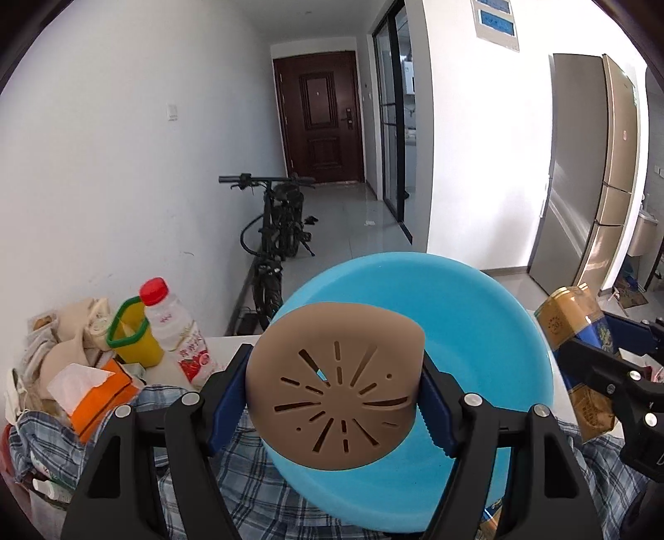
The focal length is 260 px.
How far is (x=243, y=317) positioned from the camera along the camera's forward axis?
153.3cm

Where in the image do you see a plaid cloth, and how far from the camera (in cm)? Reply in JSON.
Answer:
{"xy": [257, 490], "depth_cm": 21.1}

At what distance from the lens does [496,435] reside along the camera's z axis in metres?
0.052

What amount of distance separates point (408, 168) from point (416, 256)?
2502mm

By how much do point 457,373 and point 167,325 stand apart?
378 mm

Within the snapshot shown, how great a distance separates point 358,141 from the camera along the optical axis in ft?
11.475

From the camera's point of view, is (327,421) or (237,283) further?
(237,283)

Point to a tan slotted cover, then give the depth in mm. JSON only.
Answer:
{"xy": [335, 388], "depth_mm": 88}

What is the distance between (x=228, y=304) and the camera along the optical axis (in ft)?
4.847

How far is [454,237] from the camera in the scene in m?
1.510

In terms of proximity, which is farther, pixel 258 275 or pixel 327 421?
pixel 258 275

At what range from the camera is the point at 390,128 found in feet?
7.310

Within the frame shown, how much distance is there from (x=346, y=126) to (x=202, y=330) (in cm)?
352.9

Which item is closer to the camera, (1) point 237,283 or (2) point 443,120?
(2) point 443,120

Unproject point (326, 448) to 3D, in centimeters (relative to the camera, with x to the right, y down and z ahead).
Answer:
(-0.2, 6.7, 8.6)

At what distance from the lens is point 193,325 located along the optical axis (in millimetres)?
300

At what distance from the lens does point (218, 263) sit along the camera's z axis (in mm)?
1370

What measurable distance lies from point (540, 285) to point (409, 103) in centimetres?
188.1

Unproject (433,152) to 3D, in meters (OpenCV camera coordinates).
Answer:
(0.558, -0.705, 1.201)
